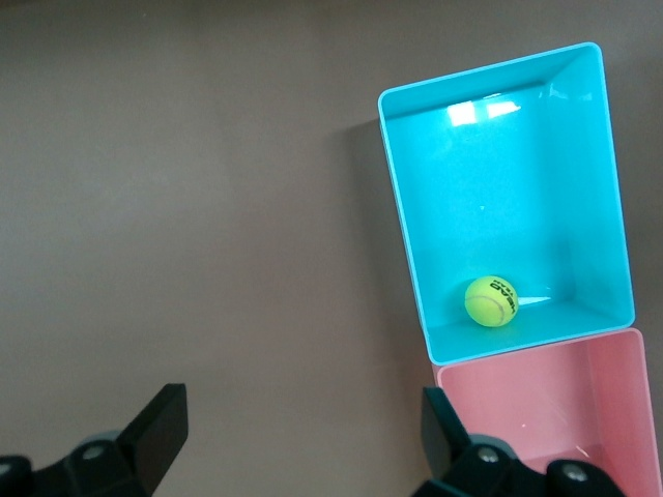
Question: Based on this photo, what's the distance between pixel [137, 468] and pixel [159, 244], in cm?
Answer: The vector from pixel [137, 468] to pixel [159, 244] has a length of 49.2 centimeters.

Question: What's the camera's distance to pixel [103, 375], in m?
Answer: In camera coordinates, pixel [103, 375] has a depth of 0.590 meters.

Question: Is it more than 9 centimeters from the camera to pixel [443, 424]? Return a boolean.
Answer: true

